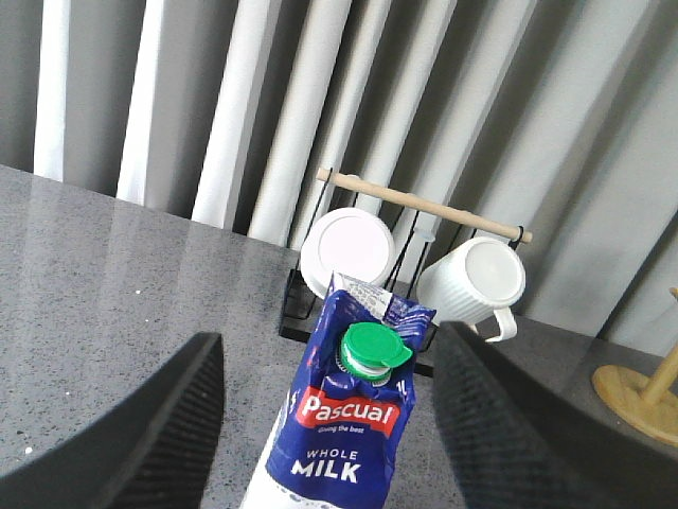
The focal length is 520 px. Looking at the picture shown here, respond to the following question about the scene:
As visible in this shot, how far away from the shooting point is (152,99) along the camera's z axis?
2.167 feet

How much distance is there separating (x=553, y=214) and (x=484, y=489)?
72.6 centimetres

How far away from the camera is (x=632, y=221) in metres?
0.726

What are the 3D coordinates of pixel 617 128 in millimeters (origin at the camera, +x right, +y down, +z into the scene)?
(367, -135, 694)

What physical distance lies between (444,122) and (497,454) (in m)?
0.640

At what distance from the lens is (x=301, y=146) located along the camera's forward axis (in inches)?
27.44

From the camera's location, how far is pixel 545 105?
2.185ft

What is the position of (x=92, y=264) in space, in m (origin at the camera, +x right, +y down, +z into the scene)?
(-0.277, 0.038, 0.587)

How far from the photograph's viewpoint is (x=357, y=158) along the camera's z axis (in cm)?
72.7

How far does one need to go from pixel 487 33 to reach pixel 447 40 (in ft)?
0.162

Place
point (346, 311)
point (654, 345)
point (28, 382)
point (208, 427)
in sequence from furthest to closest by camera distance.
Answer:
1. point (654, 345)
2. point (28, 382)
3. point (346, 311)
4. point (208, 427)

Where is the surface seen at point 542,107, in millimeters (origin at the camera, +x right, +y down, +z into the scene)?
(260, -157, 668)

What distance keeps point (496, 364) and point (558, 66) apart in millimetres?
643

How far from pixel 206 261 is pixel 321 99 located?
0.256m

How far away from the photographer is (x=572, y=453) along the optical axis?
0.070 m

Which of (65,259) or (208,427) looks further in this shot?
(65,259)

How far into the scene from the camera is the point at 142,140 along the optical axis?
0.693 meters

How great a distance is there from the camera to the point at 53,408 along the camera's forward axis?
40.8 cm

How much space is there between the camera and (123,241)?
0.648 meters

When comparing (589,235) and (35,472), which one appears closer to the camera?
(35,472)

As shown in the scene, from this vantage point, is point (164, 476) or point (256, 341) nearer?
point (164, 476)

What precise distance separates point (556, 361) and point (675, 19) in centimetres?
45.5

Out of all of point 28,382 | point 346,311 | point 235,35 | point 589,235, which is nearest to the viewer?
point 346,311
